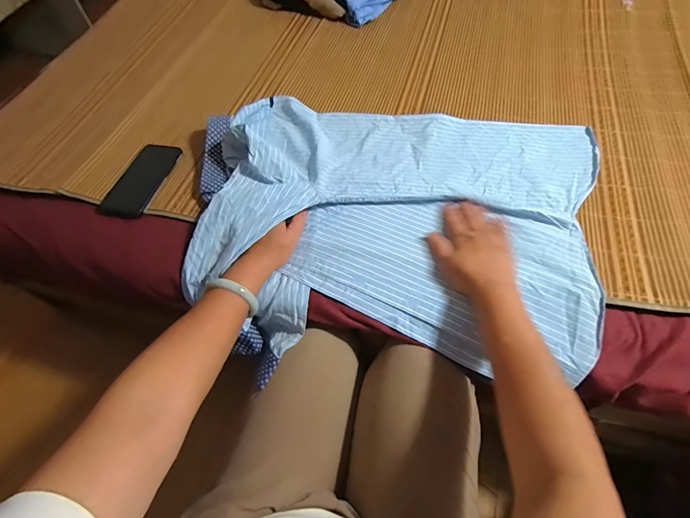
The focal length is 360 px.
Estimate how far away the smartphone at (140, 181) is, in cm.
64.8
